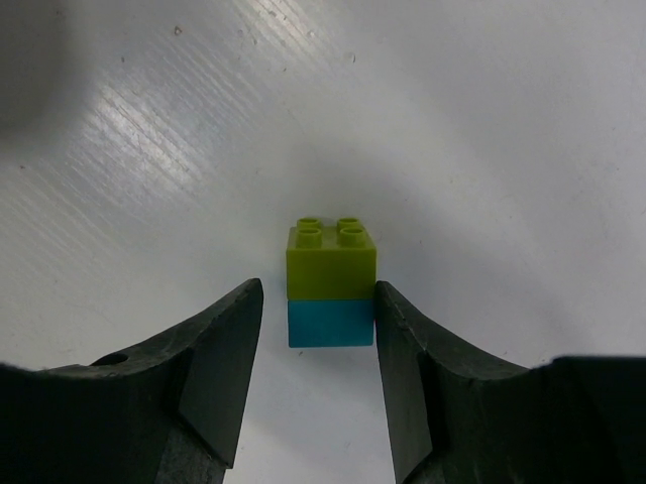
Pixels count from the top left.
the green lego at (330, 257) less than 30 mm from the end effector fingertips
Yep
